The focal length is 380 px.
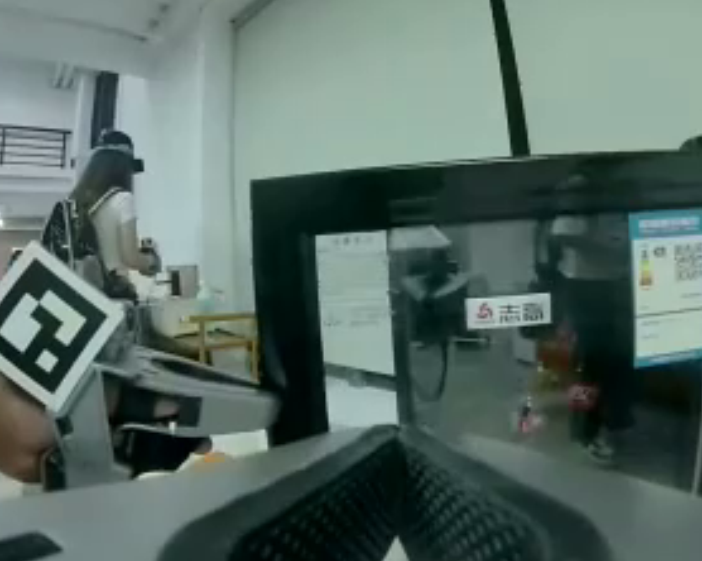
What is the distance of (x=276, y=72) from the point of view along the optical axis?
1875 millimetres

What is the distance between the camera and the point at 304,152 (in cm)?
176.6

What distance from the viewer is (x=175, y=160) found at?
7.836 ft

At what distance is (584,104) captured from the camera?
0.915m

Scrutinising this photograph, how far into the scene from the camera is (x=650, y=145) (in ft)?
2.642

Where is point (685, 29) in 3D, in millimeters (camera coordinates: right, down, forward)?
(895, -668, 659)

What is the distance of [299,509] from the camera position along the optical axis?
7.5 cm

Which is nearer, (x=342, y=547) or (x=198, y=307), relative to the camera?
(x=342, y=547)

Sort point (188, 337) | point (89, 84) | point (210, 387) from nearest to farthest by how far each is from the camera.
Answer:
point (210, 387), point (188, 337), point (89, 84)

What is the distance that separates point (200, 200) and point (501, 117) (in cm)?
173.3

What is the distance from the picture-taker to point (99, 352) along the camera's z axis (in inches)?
7.64

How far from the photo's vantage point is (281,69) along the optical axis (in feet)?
6.058

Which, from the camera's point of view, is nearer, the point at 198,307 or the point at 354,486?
the point at 354,486

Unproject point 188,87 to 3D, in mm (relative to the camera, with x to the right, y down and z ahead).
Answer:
(-1089, -1215, 2231)

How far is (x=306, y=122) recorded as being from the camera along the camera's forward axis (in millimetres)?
1736

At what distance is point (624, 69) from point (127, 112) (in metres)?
3.907

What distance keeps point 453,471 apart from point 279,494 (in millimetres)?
39

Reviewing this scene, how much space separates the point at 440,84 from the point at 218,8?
5.709ft

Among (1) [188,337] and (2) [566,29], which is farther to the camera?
(1) [188,337]

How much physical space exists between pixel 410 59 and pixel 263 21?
1.189 m

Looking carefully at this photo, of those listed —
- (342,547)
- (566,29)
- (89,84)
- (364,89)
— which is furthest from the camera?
(89,84)

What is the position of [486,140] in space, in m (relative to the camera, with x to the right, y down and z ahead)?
(0.436, -0.455, 1.135)

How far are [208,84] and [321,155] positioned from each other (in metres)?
1.056
